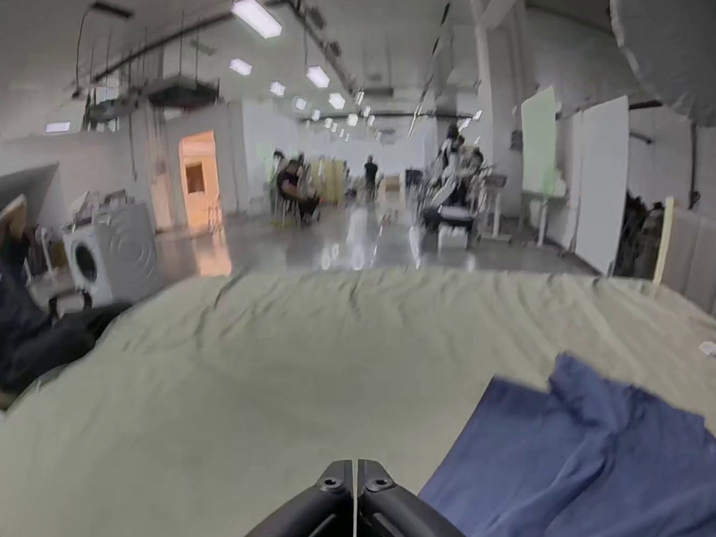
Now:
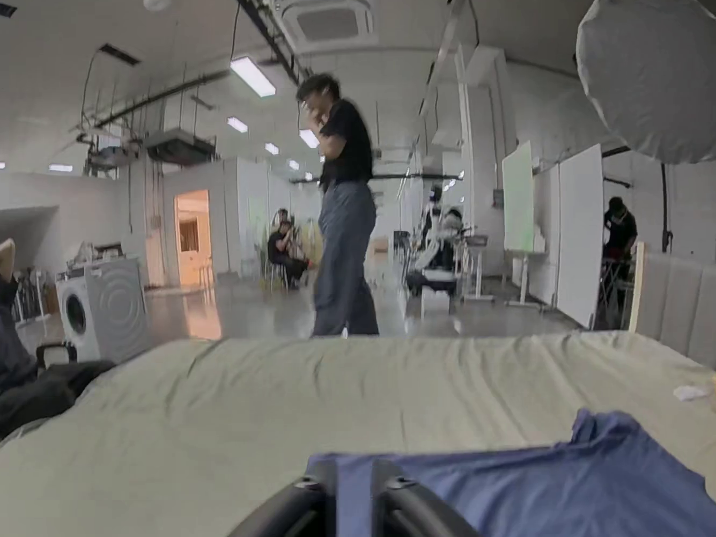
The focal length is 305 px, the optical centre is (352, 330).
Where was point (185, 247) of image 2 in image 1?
[192, 189]
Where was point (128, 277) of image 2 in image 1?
[136, 222]
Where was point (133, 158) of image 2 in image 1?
[133, 108]
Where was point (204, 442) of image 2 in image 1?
[243, 374]
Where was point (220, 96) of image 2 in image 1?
[221, 39]
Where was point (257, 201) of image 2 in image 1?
[263, 141]
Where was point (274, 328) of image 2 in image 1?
[286, 264]
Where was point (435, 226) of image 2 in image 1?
[453, 164]
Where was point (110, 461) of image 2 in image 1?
[139, 403]
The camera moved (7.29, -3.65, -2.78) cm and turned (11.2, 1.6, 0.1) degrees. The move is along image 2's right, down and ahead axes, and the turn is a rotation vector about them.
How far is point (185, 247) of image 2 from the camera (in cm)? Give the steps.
Match in image 1: (192, 189)
Lens distortion: too large to triangulate
Estimated depth ~ 672.9 cm
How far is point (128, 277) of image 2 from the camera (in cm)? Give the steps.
Match in image 1: (136, 222)
Lens distortion: too large to triangulate
Estimated depth ~ 204.5 cm
